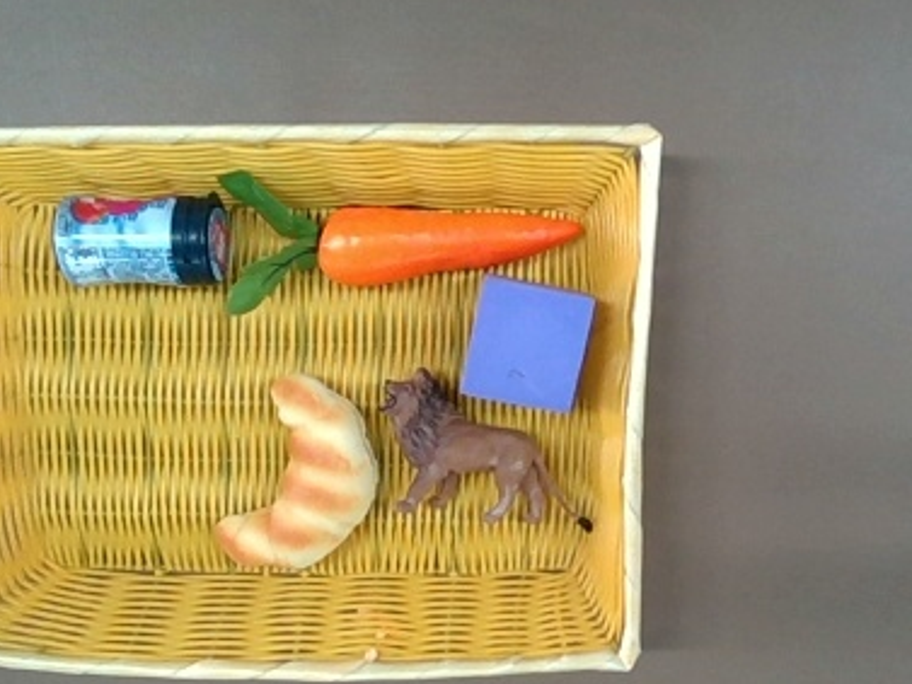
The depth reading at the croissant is 51.8cm.
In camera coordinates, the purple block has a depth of 48.4cm.
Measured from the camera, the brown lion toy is 52.2cm away.
